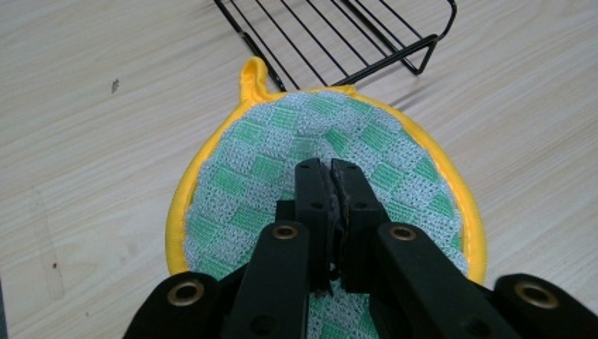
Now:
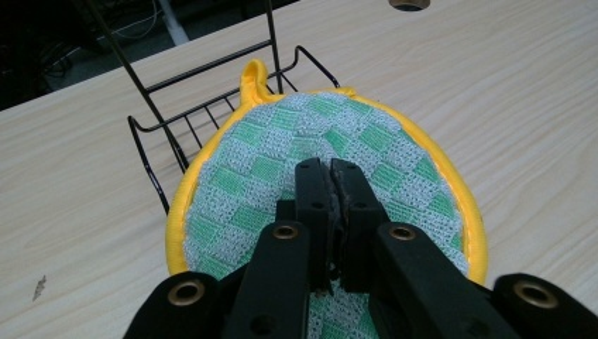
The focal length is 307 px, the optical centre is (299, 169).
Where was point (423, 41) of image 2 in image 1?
out of view
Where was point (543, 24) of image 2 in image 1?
out of view
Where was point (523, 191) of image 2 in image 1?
[494, 25]
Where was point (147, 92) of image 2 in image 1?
out of view
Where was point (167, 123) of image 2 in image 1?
out of view
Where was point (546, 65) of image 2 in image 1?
out of view
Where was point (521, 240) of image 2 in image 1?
[486, 55]
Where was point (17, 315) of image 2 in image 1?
[103, 101]
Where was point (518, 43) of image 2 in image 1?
out of view
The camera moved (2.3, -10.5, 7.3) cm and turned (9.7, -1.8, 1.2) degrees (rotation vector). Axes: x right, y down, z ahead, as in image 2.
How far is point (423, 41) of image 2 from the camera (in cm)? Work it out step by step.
Match in image 1: out of view, so can't triangulate
Depth ~ 32.5 cm
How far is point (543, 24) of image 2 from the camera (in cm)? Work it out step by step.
Match in image 1: out of view, so can't triangulate
Depth ~ 32.8 cm
